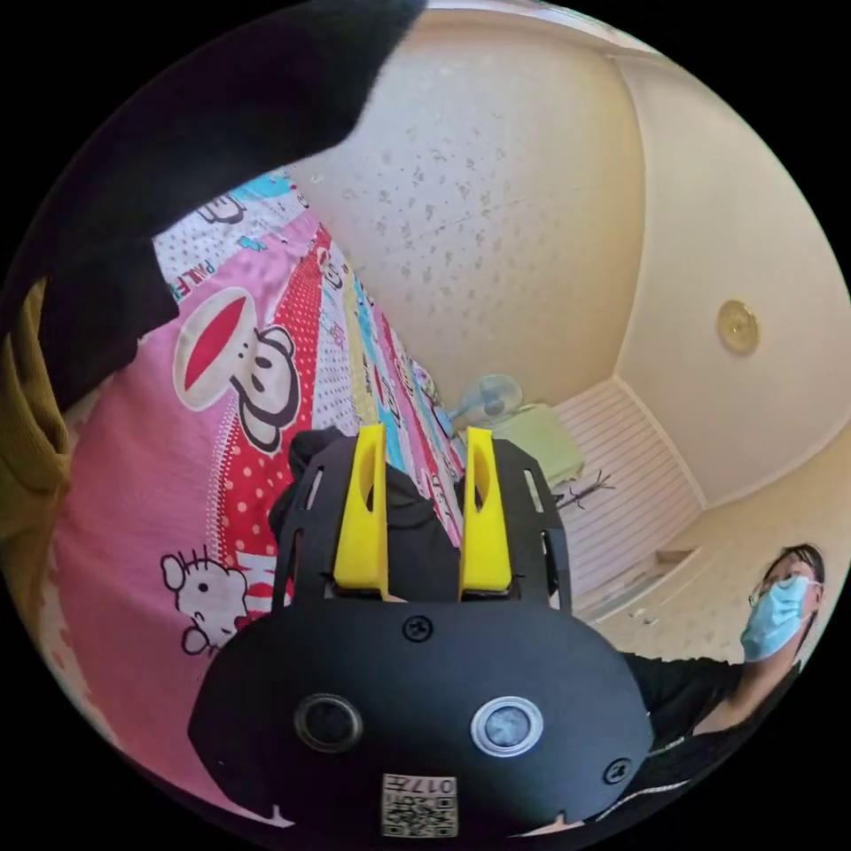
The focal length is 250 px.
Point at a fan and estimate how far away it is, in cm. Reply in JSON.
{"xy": [492, 397], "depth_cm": 167.3}
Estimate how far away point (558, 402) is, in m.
3.02
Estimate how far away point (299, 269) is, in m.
0.49
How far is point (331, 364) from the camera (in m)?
0.45
